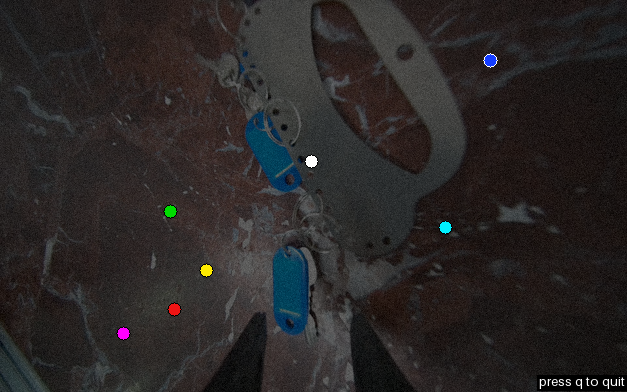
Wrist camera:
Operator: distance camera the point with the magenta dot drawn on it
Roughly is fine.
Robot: About 181 millimeters
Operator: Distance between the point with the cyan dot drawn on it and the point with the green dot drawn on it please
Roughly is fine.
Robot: About 178 millimeters
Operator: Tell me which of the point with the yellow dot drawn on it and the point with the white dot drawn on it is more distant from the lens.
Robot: The point with the yellow dot drawn on it
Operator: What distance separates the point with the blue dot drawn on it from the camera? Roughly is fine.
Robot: About 100 millimeters
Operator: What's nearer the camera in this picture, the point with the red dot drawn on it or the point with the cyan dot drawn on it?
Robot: The point with the cyan dot drawn on it
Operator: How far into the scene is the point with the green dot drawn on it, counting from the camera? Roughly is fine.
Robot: About 164 millimeters
